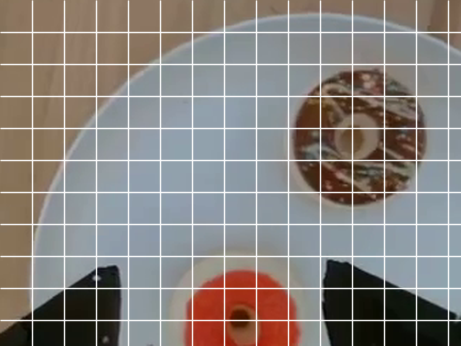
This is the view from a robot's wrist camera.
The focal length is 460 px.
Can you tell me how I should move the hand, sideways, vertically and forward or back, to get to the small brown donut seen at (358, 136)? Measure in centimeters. 5.5 to the right, 1.9 up and 6.5 forward
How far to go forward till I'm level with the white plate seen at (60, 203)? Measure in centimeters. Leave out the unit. 6.3
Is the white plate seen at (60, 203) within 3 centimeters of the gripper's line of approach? no
